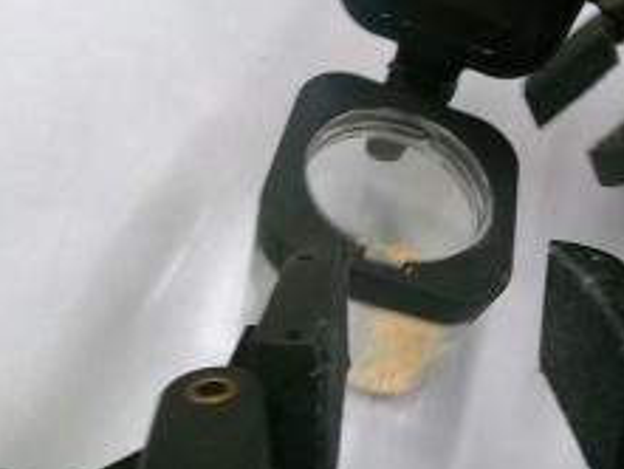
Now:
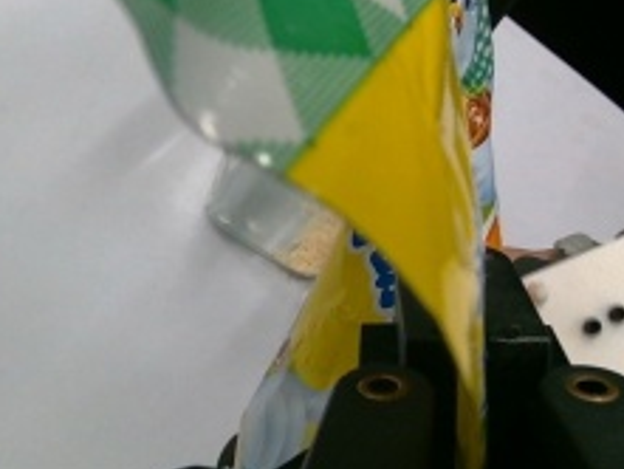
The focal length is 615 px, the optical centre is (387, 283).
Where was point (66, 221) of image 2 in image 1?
[66, 417]
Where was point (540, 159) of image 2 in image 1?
hidden
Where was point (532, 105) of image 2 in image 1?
hidden
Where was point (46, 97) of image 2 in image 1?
[2, 250]
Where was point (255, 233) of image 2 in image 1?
hidden
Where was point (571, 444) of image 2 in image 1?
on the gripper
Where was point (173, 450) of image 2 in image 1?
out of view
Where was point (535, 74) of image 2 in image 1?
hidden
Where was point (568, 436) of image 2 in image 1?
on the gripper
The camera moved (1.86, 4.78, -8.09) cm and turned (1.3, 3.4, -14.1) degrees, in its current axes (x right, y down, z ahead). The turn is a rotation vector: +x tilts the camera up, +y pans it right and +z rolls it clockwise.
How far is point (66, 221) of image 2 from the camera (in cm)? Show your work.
Match in image 1: (66, 417)
Lens distortion: small
With the camera's turn undone = (66, 417) rotated by (-1.3, -3.4, 14.1) degrees = (-9, 346)
Disparity in y = 346 - 221 = 125 px
Pixels from centre = 346 - 283 = 63 px
Depth = (focal length * move down - pixels from centre * move ahead) / disparity = (615 * 4.78 - 63 * (-8.09)) / 125 = (2939.7 - (-509.67)) / 125 = 3449.37 / 125 = 27.6 cm
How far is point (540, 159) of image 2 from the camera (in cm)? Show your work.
Match in image 1: hidden, so can't triangulate
Depth by eye ~ 44.1 cm
